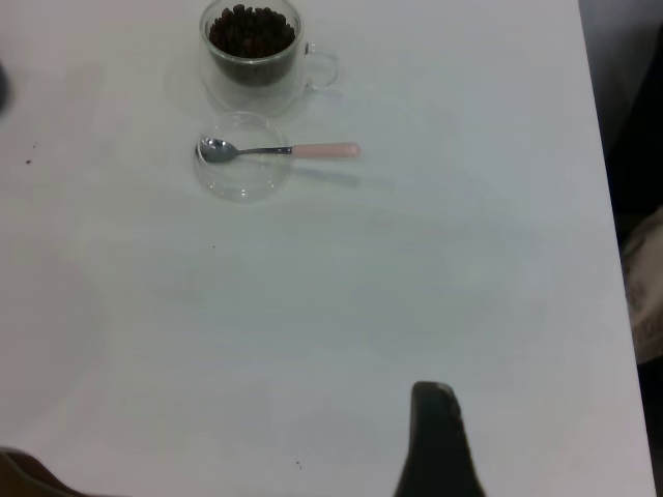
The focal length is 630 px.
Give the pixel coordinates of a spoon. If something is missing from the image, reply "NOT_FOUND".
[322, 151]
